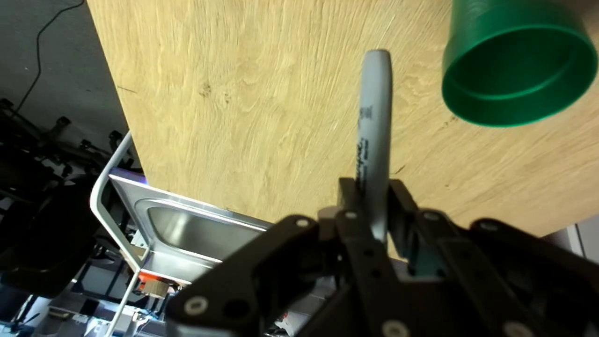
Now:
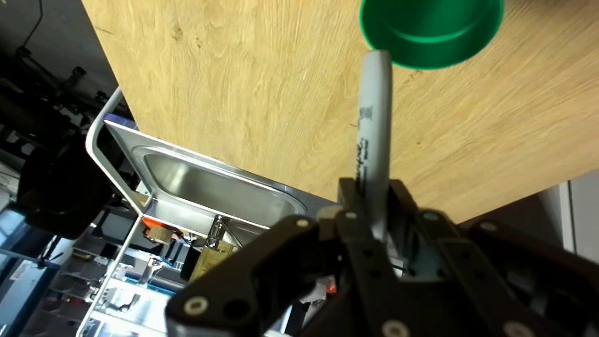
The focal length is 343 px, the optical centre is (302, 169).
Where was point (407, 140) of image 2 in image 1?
[435, 183]
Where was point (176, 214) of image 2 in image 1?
[173, 266]
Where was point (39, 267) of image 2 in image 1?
[12, 331]
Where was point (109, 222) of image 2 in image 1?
[90, 276]
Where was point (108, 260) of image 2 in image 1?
[89, 317]
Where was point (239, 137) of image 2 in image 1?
[256, 186]
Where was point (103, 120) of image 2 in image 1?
[108, 175]
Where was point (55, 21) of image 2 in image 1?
[41, 74]
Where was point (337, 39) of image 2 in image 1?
hidden
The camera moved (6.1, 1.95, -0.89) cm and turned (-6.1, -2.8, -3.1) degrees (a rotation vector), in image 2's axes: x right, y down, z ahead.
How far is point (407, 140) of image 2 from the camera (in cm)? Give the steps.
Same point in image 1: (435, 183)
Lens distortion: small
Without the rotation = (435, 183) rotated by (6.1, 2.8, 3.1) degrees = (455, 154)
Disparity in x = 455 - 407 = 48 px
Pixels from centre = 455 - 302 = 153 px
Depth = (focal length × move right - pixels from centre × move ahead) / disparity = (343 × 6.1 - 153 × (-0.89)) / 48 = (2092.3 - (-136.17)) / 48 = 2228.47 / 48 = 46.4 cm
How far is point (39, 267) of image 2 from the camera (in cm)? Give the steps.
Same point in image 1: (12, 331)
Lens distortion: small
Without the rotation = (12, 331) rotated by (6.1, 2.8, 3.1) degrees = (44, 269)
Disparity in x = 44 - 39 = 5 px, too small to triangulate
Estimated depth ≈ 477.5 cm
